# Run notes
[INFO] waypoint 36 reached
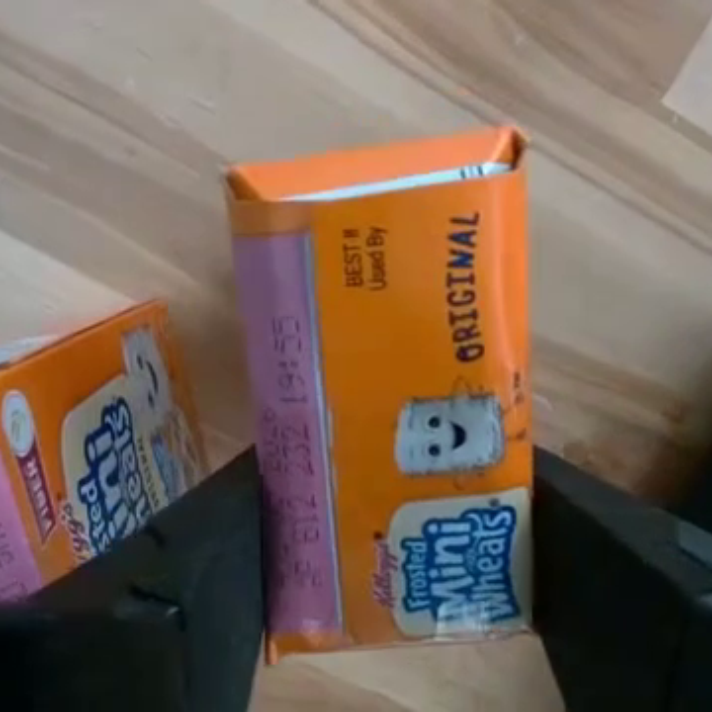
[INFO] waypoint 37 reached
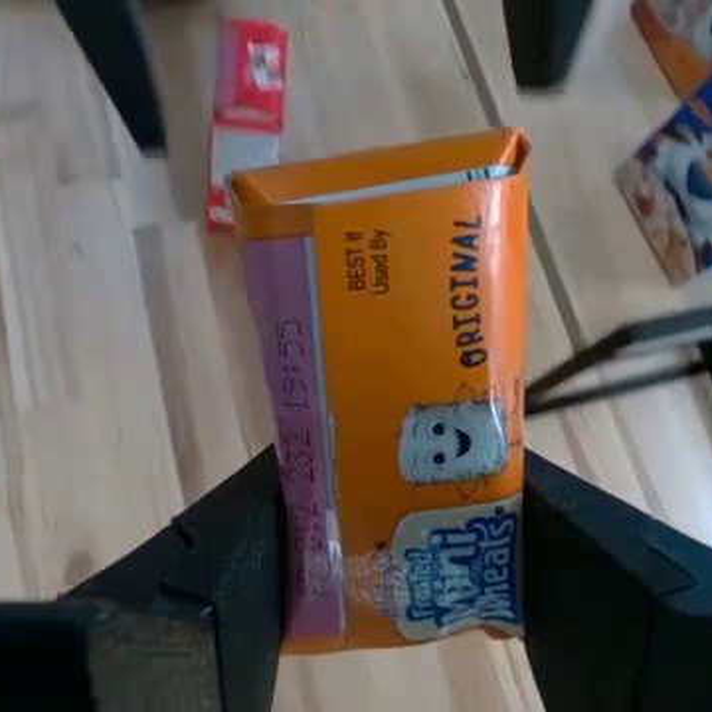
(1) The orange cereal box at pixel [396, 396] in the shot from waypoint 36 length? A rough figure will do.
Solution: ~0.07 m
